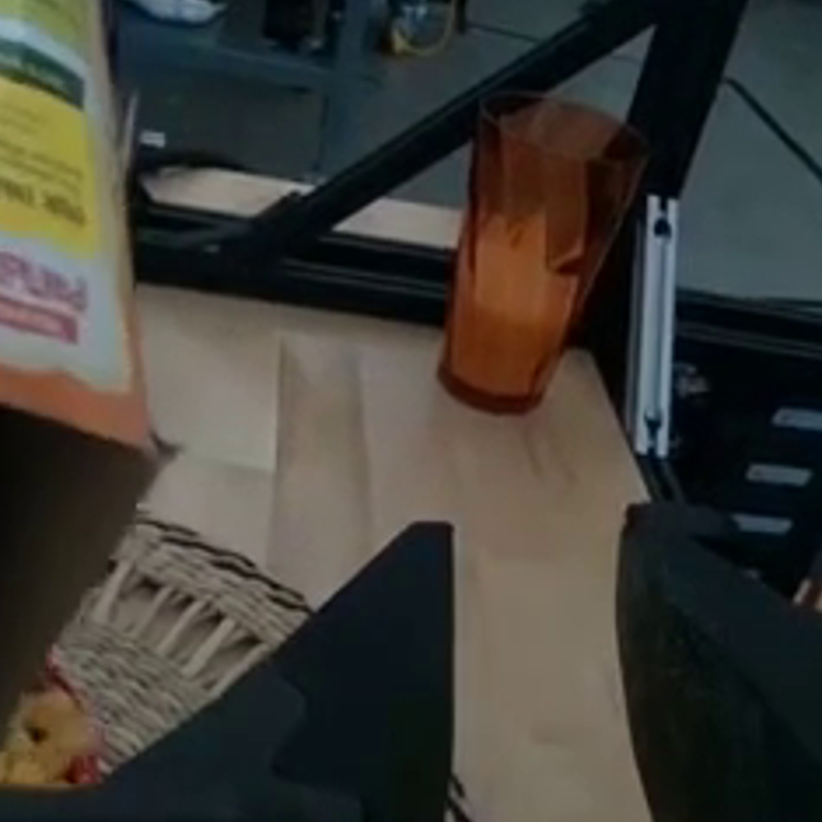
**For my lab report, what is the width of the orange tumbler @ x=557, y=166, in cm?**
7.2 cm

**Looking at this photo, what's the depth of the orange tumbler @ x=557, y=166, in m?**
0.569 m

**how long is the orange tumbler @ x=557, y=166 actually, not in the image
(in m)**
0.169 m

